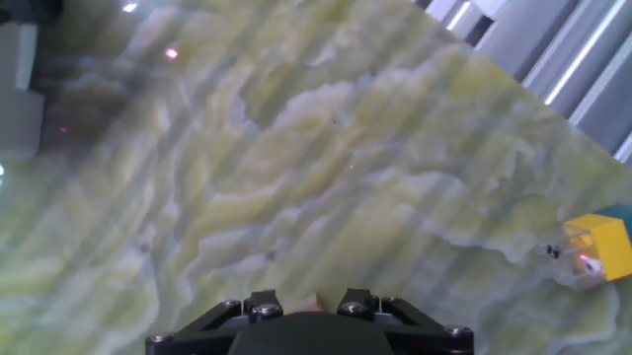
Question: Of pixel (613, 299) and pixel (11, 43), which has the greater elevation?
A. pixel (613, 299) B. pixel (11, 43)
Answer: B

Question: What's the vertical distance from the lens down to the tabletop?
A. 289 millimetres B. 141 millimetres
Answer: A

